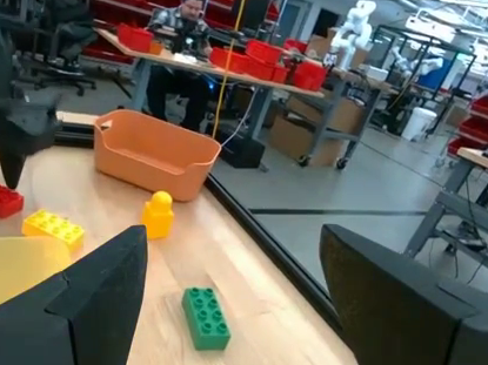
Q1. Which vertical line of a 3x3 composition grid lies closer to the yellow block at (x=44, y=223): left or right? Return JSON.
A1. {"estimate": "left"}

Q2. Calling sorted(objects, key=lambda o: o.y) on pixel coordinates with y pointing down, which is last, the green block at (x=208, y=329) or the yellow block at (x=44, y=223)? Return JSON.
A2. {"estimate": "the green block"}

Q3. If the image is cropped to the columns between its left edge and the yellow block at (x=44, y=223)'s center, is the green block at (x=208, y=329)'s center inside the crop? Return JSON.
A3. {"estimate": "no"}

